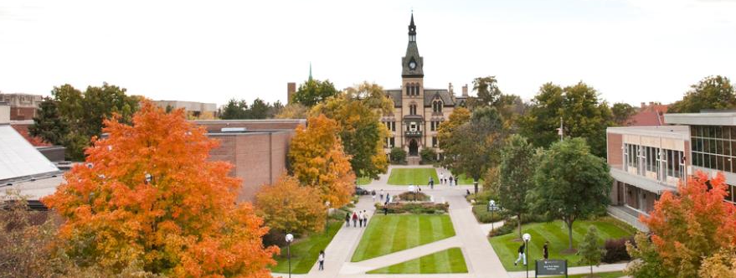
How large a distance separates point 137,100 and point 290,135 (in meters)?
25.1

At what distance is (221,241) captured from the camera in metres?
19.5

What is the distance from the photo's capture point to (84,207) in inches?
747

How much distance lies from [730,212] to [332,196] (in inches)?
1114

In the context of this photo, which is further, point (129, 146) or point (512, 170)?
point (512, 170)

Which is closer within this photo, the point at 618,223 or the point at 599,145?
the point at 618,223

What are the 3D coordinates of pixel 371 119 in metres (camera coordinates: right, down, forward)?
(0.34, -1.91, 67.64)

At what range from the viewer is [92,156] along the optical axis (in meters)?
20.3

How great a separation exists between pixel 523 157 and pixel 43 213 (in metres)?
28.9

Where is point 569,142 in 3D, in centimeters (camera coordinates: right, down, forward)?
(1060, 20, 3609)

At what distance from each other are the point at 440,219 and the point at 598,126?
61.2 ft

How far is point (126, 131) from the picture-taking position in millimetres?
20455

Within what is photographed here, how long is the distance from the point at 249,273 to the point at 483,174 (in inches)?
1983

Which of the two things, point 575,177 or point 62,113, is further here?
point 62,113

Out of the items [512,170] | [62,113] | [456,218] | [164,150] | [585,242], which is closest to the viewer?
[164,150]

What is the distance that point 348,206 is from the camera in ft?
197

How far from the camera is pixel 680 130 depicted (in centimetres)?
4376

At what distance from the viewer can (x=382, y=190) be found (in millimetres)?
71130

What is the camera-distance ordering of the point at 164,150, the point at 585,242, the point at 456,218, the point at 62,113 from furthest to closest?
the point at 62,113 → the point at 456,218 → the point at 585,242 → the point at 164,150

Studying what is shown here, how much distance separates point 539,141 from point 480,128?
31.1ft

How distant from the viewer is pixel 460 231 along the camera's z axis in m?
46.7

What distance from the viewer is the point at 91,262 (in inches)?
731

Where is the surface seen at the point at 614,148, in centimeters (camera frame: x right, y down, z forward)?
(1823, 71, 5074)
